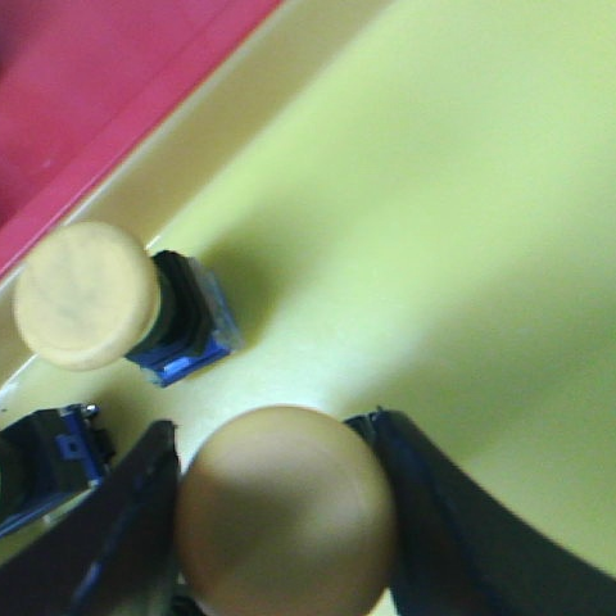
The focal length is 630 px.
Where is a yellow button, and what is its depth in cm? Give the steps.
Pixel: (86, 294)
Edge pixels: (32, 349), (138, 243)
Apparent span = sqrt((138 - 32)**2 + (349 - 243)**2) = 150 px
Actual span ~ 3.8 cm
Depth = focal length * actual span / apparent span = 630 * 3.8 / 150 = 16.0 cm
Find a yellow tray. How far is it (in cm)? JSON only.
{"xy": [427, 193], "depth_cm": 21.9}
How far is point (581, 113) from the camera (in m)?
0.211
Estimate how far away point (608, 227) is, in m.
0.203
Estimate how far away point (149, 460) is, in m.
0.096
